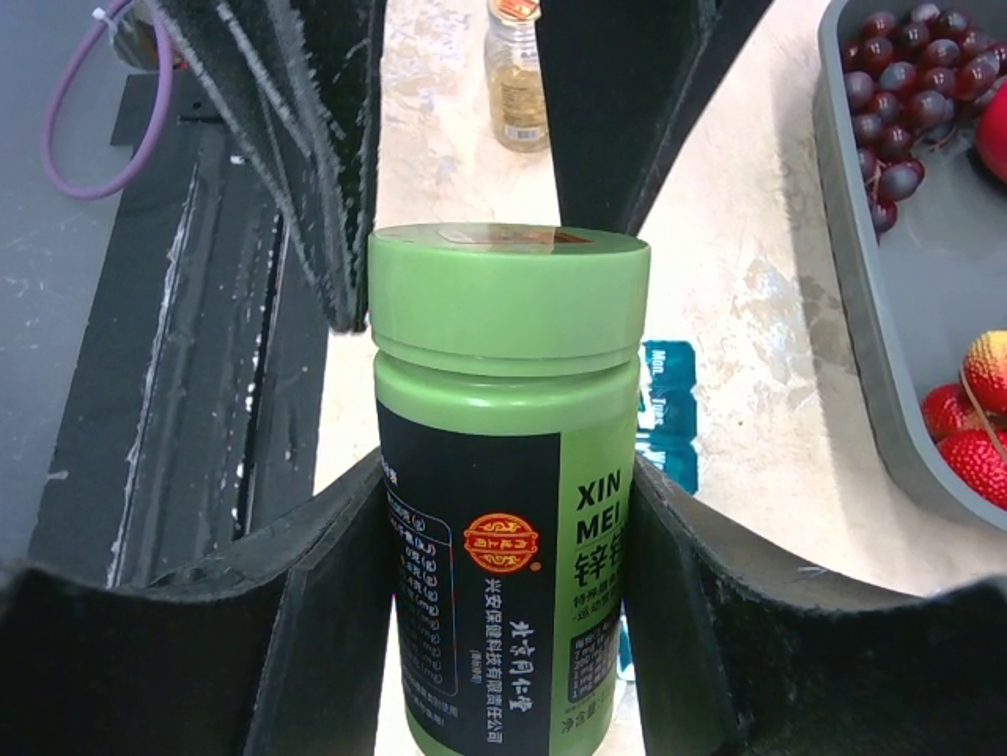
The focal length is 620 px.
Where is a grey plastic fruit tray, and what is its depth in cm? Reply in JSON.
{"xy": [924, 290], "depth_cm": 36.3}
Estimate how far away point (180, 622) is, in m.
0.05
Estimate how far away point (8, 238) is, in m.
0.41
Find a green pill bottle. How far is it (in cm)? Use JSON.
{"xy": [509, 326], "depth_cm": 8.9}
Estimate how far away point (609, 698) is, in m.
0.13
